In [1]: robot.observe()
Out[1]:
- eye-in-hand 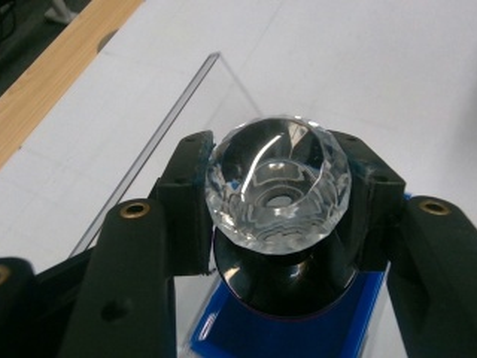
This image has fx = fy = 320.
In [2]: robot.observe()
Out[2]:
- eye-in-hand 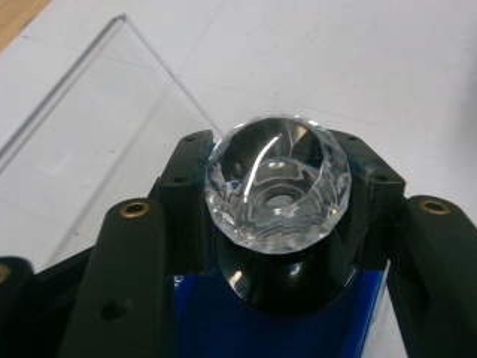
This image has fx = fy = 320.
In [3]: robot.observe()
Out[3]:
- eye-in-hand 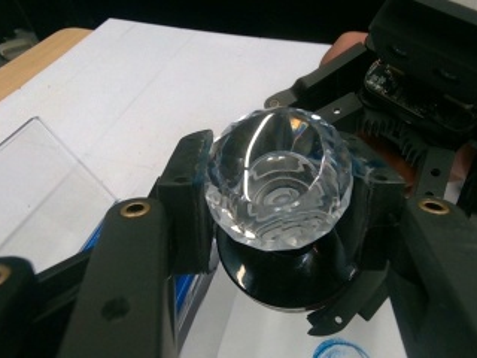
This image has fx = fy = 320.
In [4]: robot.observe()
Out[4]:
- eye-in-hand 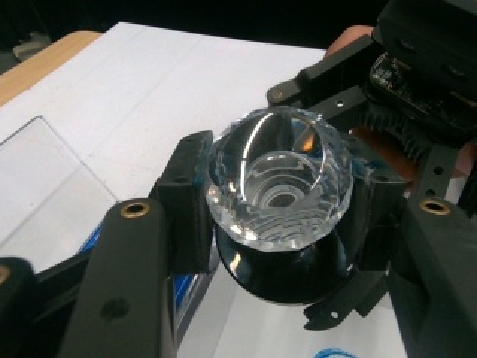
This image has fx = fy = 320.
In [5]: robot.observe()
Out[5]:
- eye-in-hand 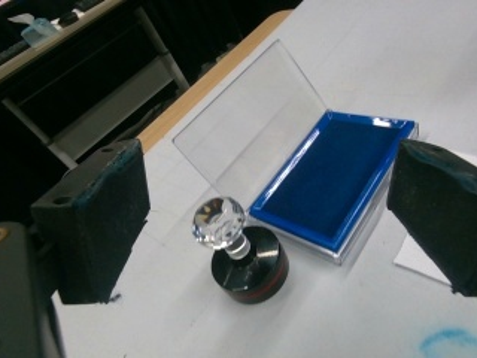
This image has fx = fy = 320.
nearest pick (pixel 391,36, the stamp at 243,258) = the stamp at 243,258
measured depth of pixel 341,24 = 18.5 in
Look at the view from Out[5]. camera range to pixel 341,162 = 10.3 in
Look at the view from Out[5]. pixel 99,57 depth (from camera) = 63.8 in
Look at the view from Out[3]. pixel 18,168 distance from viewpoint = 8.0 in
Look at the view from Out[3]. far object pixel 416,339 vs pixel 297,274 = pixel 297,274
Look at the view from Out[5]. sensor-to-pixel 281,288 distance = 8.8 in
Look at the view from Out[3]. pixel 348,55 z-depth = 6.0 in
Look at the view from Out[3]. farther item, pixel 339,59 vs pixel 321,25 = pixel 321,25
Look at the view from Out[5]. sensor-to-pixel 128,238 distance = 3.6 in
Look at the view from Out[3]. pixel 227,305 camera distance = 8.5 in
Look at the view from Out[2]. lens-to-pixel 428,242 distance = 2.5 in
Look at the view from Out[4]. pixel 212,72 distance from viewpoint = 16.7 in
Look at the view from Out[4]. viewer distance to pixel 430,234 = 2.6 in
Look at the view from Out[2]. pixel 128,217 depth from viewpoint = 3.0 in
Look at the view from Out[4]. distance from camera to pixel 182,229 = 3.3 in
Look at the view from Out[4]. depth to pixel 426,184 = 4.7 in
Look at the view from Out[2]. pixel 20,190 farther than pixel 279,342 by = 2.8 in
